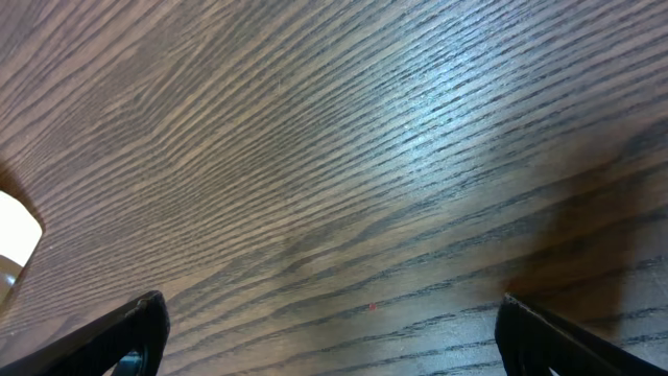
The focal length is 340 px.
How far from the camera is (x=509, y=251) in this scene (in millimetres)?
102

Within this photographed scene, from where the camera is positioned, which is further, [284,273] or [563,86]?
[284,273]

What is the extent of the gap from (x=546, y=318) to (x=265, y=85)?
4.52 inches

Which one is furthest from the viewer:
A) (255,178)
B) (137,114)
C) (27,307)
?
(27,307)

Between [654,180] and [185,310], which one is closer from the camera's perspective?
[654,180]

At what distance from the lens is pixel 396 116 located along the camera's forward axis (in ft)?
0.364

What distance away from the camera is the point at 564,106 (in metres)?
0.091

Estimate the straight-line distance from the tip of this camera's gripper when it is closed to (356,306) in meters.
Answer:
0.036

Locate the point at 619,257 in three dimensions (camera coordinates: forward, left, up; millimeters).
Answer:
(91, -78, -19)

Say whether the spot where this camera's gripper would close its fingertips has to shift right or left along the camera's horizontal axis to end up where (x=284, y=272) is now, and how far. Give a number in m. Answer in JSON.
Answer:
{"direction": "left", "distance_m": 0.019}

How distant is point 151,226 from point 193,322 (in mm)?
53

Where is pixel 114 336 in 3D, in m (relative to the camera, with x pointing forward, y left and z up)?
(0.072, 0.046, -0.032)

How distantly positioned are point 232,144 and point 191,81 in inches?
1.34

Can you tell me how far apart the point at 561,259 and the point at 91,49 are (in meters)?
0.223

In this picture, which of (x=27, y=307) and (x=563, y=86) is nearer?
(x=563, y=86)

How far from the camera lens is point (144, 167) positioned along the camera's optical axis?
0.168m

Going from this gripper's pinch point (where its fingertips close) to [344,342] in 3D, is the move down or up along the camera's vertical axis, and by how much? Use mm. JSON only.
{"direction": "down", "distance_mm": 26}

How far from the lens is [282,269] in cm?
14.0

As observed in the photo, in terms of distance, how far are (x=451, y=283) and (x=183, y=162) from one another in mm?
124

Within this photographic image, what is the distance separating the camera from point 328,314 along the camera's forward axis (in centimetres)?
13.4

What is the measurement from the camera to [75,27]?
175 mm

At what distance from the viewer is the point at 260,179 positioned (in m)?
0.138

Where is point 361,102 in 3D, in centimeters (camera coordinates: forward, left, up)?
(11.5, -1.0, 2.8)

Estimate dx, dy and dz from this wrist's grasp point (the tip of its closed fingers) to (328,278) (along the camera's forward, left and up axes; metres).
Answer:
(0.037, 0.001, -0.001)

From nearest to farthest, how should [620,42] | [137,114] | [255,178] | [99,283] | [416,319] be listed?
[620,42], [416,319], [255,178], [137,114], [99,283]

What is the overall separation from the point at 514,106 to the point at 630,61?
0.089 ft

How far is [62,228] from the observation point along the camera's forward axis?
209 mm
